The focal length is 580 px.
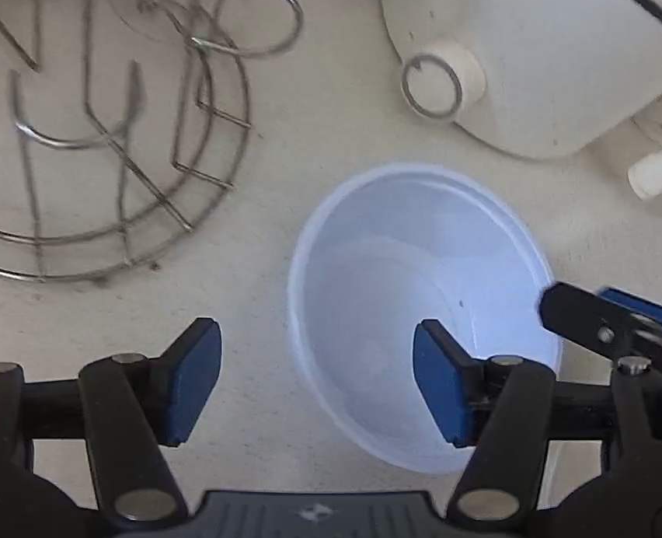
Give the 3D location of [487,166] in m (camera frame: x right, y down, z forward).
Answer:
(0.084, -0.053, 0.301)

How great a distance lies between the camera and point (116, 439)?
0.076 m

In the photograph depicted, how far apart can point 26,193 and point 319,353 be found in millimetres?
135

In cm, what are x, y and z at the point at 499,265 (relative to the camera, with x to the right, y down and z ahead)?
(7.3, -0.1, 24.7)

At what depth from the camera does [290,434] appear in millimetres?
223

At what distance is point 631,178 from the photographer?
317 mm

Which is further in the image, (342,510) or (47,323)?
(47,323)

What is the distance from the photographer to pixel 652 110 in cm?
34.0

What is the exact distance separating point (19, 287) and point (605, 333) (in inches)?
8.31

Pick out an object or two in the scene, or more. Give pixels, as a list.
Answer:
- wire glass rack (56, 143)

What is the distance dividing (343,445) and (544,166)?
0.196 m

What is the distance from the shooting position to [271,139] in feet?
0.844

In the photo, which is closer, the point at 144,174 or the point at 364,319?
the point at 144,174

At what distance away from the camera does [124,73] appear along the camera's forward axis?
237 mm

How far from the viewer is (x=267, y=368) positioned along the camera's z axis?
0.227 metres

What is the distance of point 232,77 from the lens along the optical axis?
25.7 centimetres

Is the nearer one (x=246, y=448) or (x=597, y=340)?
(x=597, y=340)

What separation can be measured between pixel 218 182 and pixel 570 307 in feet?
0.482
